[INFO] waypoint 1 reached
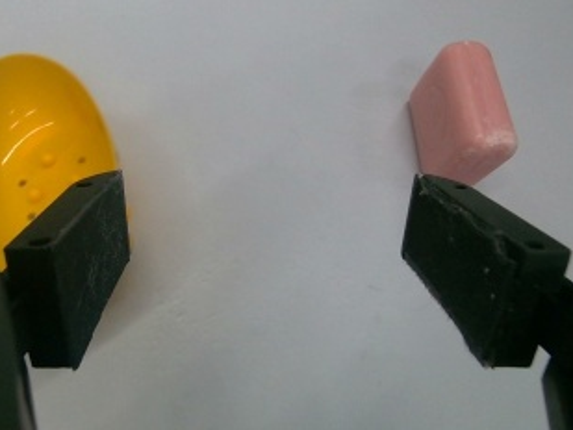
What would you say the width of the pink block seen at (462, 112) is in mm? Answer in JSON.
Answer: {"result_mm": 55}
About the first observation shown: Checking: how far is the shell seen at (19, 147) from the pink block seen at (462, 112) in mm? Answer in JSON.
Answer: {"result_mm": 236}
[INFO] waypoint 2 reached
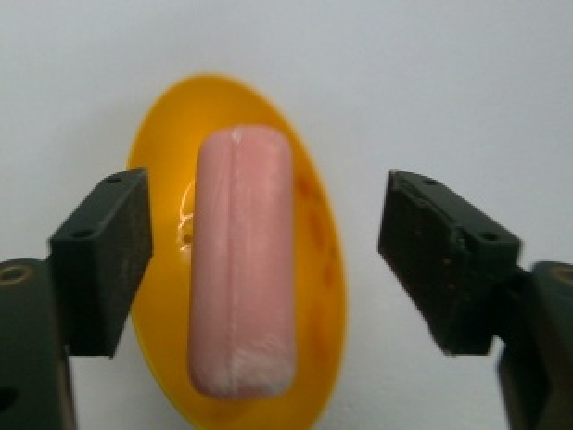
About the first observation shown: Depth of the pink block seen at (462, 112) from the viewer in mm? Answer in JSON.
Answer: {"result_mm": 215}
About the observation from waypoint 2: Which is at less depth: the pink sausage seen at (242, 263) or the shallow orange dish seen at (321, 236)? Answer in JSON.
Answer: {"result": "pink sausage"}
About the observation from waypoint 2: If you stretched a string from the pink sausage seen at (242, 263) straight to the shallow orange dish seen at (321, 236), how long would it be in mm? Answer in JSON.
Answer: {"result_mm": 46}
